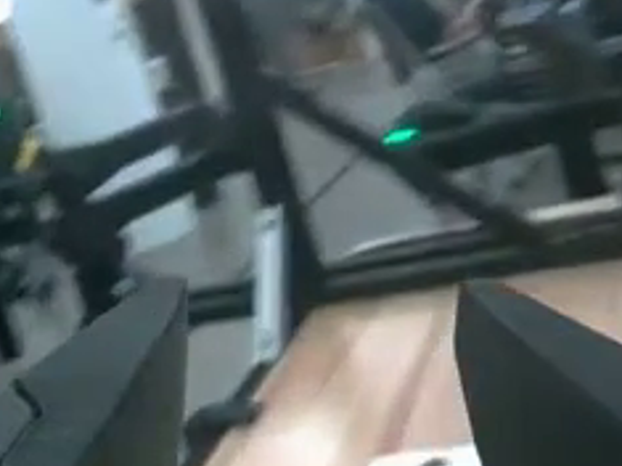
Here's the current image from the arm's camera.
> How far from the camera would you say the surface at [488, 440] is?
0.099 meters.
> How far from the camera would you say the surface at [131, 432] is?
0.074 meters.
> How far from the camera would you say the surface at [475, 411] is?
0.102 meters.
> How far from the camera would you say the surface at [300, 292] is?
0.850 meters.
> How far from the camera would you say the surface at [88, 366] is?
0.078 meters.
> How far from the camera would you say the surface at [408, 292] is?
0.819 meters.
